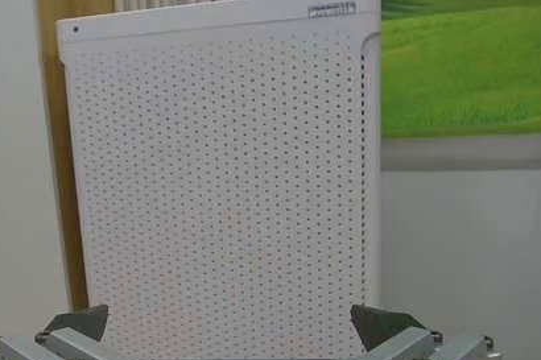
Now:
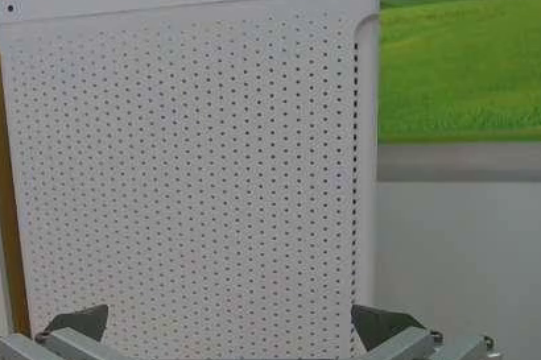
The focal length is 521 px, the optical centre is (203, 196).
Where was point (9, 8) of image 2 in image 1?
[75, 29]
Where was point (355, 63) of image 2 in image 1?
[362, 72]
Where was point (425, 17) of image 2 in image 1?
[420, 28]
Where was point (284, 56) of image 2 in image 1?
[304, 66]
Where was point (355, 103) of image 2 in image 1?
[361, 103]
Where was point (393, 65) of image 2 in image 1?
[393, 69]
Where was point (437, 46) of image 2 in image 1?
[431, 53]
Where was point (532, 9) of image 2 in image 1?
[512, 20]
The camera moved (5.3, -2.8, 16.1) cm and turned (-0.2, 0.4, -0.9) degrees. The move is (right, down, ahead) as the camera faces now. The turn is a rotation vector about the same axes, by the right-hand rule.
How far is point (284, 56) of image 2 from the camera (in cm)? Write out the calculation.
Match in image 1: (304, 66)
Lens distortion: small
Without the rotation = (304, 66) rotated by (0.2, -0.4, 0.9) degrees = (302, 66)
Disparity in x = 302 - 284 = 18 px
Pixels from centre = 302 - 203 = 99 px
Depth = (focal length × move right - pixels from centre × move ahead) / disparity = (521 × 5.3 - 99 × 16.1) / 18 = (2761.3 - 1593.9) / 18 = 1167.4 / 18 = 64.9 cm
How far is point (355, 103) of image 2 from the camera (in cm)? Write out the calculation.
Match in image 1: (361, 103)
Lens distortion: small
Without the rotation = (361, 103) rotated by (0.2, -0.4, 0.9) degrees = (359, 104)
Disparity in x = 359 - 355 = 4 px, too small to triangulate
Depth ≈ 65.2 cm
